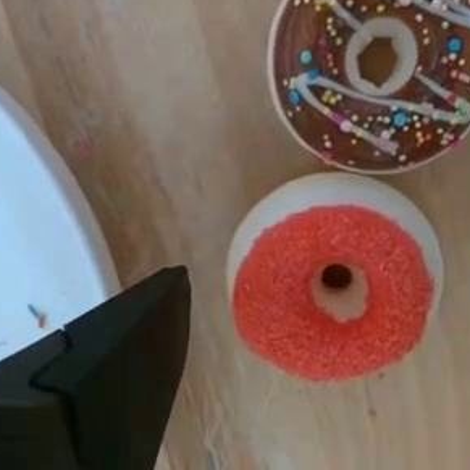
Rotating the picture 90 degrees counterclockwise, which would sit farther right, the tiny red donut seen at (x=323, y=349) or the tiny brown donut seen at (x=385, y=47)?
the tiny red donut
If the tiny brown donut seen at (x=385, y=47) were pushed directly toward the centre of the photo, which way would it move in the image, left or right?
left
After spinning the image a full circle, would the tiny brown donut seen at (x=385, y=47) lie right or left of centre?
right
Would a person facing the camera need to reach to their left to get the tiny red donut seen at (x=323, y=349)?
yes
